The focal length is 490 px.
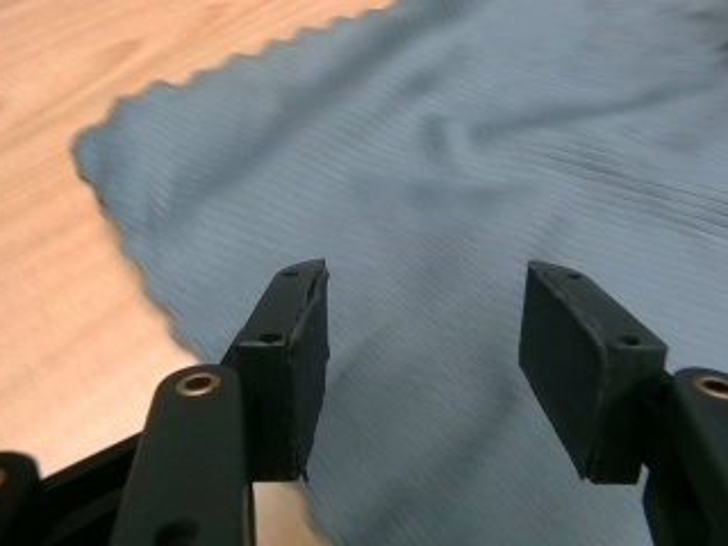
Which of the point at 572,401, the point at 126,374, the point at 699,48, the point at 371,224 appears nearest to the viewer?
the point at 572,401

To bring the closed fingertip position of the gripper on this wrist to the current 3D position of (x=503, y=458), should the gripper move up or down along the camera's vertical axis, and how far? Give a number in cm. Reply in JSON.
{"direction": "down", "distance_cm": 3.4}

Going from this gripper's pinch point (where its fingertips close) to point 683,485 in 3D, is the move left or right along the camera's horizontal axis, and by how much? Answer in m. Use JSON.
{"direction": "right", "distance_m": 0.026}

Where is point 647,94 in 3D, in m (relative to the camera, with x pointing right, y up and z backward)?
(0.095, 0.060, -0.162)

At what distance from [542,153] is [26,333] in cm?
15.0

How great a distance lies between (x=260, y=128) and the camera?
0.157 meters

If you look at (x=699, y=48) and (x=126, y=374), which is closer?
(x=126, y=374)

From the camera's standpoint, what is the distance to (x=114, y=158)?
0.152 meters

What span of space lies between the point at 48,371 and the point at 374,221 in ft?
0.292

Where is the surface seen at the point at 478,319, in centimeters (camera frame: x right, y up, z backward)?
(2.9, -1.2, -12.3)

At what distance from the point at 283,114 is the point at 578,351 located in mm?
122

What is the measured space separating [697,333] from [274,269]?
0.108 m

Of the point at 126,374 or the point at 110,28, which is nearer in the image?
the point at 126,374

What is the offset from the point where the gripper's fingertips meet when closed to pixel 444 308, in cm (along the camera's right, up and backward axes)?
(0.7, -0.2, -1.2)

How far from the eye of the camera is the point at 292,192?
14.4 cm

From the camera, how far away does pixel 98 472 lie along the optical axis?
0.204 feet

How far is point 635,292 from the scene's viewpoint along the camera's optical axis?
0.125 meters

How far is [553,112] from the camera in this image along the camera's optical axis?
0.159m

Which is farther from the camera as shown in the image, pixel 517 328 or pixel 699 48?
pixel 699 48

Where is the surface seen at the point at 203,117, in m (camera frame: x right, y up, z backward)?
(-0.052, 0.051, -0.160)

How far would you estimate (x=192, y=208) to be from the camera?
0.464ft

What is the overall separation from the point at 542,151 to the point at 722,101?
0.068 metres

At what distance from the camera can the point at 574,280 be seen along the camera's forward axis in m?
0.086

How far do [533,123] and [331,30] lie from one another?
83 mm

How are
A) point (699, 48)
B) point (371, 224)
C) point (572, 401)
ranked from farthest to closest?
point (699, 48)
point (371, 224)
point (572, 401)

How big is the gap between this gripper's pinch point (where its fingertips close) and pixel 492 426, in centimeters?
3.2

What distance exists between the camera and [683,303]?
123 mm
